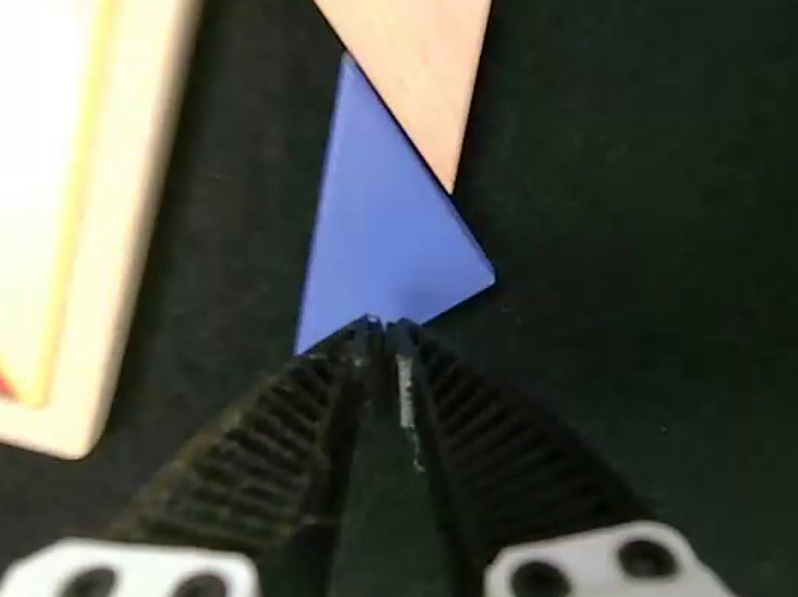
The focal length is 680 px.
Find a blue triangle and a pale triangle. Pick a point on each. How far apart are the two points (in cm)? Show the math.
Blue triangle: at (395, 257), depth ~ 13.4 cm
Pale triangle: at (33, 9), depth ~ 11.7 cm
Difference in the image plane ~ 7.4 cm
Depth difference = 13.4 - 11.7 = 1.7 cm
Distance = sqrt(difference in the image plane**2 + depth difference**2) = sqrt(7.4**2 + 1.7**2) = 7.6 cm
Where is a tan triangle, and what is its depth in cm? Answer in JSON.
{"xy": [409, 17], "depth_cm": 11.8}
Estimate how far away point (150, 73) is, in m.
0.120
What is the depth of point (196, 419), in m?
0.150
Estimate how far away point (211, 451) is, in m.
0.094
